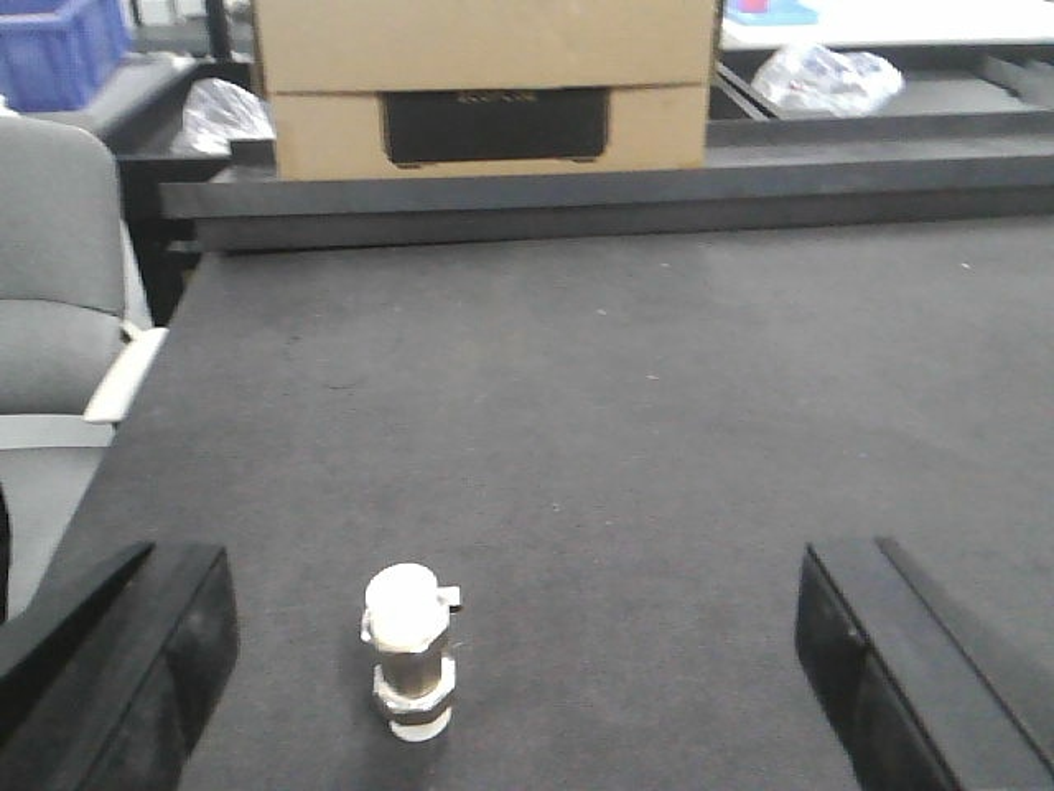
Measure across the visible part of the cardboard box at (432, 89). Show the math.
Real span: about 45.3 cm
Opposite edges: (269, 89), (707, 89)
Apparent span = 707 - 269 = 438 px
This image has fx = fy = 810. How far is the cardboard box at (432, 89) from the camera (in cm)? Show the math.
Depth = focal length * real span / apparent span = 810 * 45.3 / 438 = 83.8 cm
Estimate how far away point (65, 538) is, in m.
0.538
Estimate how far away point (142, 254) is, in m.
1.365
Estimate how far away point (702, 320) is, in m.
0.758
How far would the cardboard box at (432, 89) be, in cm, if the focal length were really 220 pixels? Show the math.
Depth = focal length * real span / apparent span = 220 * 45.3 / 438 = 22.8 cm
